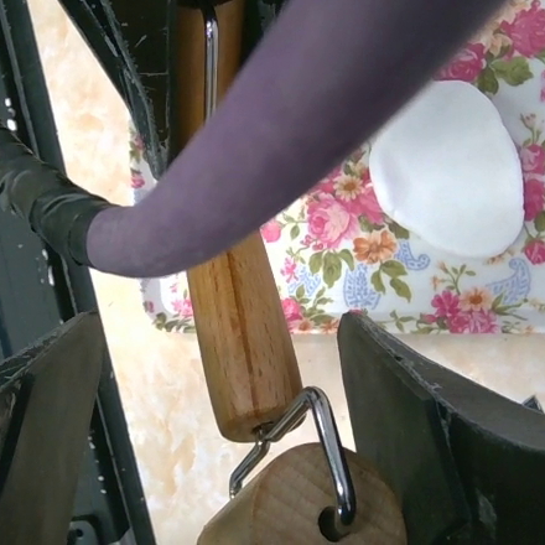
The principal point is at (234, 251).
Using the camera's axis convention (x right, y down, z forward), give the vector in cm that goes from the gripper's fingertips to the rolling pin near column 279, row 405.
(1.5, 1.8, -1.7)
Express the dumpling wrapper's location in a fingertip-centered frame whose axes match the camera (x right, y down, z forward). Units: cm.
(12.1, -7.4, 14.9)
Using camera axes x right, y down, z forward, what displacement in cm would take the gripper's fingertips to the wooden roller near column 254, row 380?
(0.9, 1.2, -1.4)
